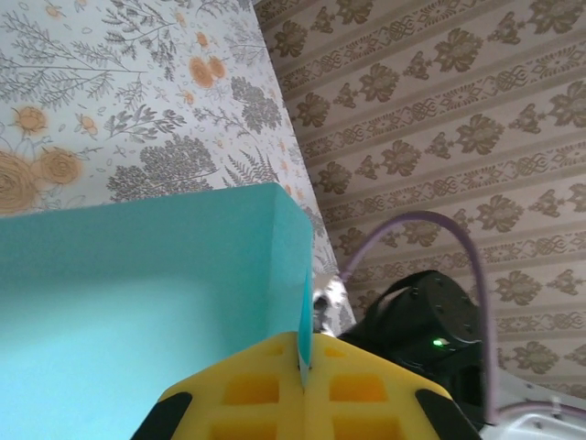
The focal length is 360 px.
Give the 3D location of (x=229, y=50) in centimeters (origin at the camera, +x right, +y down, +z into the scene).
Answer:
(-10.0, -25.5, 53.3)

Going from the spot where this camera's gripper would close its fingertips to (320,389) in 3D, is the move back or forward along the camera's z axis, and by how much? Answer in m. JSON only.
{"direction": "back", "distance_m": 0.030}

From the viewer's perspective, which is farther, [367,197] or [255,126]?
[367,197]

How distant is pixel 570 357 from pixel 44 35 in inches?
33.99

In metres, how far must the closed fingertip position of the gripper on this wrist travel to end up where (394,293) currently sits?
0.217

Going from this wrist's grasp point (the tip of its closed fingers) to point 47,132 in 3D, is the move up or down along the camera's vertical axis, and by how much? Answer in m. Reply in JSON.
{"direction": "up", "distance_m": 0.104}

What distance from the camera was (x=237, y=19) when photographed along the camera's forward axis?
57.2cm

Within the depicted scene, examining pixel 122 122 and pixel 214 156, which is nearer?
pixel 122 122

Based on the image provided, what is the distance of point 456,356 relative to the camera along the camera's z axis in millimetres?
263

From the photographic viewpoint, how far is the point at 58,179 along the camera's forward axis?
10.98 inches

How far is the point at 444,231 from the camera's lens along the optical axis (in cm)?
66.2

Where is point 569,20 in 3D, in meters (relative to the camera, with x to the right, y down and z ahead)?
(0.393, -0.287, 0.509)

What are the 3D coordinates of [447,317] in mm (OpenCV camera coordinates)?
(108, 69, 253)

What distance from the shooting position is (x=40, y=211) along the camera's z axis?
26.4 cm

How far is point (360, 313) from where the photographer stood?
781 millimetres

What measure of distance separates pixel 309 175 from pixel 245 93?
0.249 meters

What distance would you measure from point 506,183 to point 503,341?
301mm

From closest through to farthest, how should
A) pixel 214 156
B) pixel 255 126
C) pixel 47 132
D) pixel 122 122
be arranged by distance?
pixel 47 132 → pixel 122 122 → pixel 214 156 → pixel 255 126

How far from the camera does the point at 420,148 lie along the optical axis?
0.642m

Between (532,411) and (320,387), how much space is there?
0.333 metres

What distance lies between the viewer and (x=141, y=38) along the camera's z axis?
38.6cm

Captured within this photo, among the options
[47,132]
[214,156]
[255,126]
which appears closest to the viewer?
[47,132]

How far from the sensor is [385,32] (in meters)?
0.616

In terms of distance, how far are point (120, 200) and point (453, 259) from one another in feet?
1.901

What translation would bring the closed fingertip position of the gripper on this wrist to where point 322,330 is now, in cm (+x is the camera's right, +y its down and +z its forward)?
(1.6, 3.8, 14.1)

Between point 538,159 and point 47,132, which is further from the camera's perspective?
point 538,159

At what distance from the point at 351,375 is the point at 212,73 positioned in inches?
19.28
